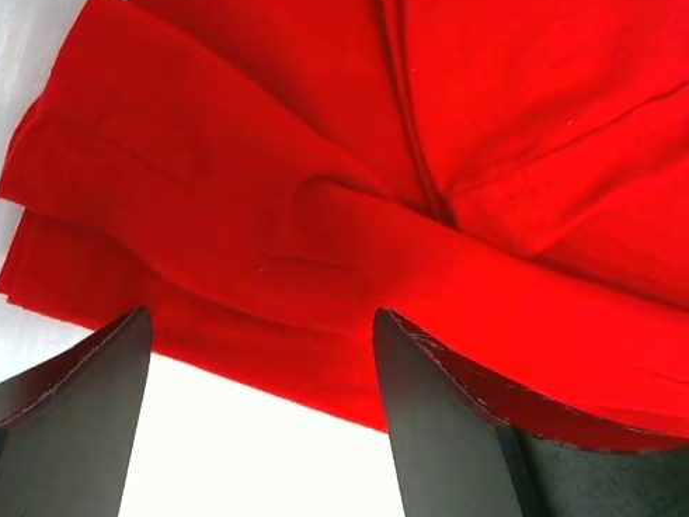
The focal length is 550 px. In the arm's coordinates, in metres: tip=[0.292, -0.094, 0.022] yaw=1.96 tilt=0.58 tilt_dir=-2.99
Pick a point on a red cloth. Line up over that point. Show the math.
Red cloth: pixel (336, 115)
Spot straight below the gripper: (255, 309)
Gap right in the image ≈ 0.023 m
Gap up in the image ≈ 0.052 m
Image right, in the arm's axes = (cos(yaw), sin(yaw)) = (cos(1.96), sin(1.96)) = (-0.379, 0.925)
Image up, in the arm's axes = (-sin(yaw), cos(yaw)) = (-0.925, -0.379)
Move = gap right × image right + gap up × image up = 0.023 × (-0.379, 0.925) + 0.052 × (-0.925, -0.379) = (-0.057, 0.002) m
Goal = tip + move = (0.292, -0.094) + (-0.057, 0.002) = (0.235, -0.092) m
Length of the move = √((-0.057)² + 0.002²) = 0.057 m
Lined up before the move (within 0.02 m)? 0.057 ≥ 0.02, so no
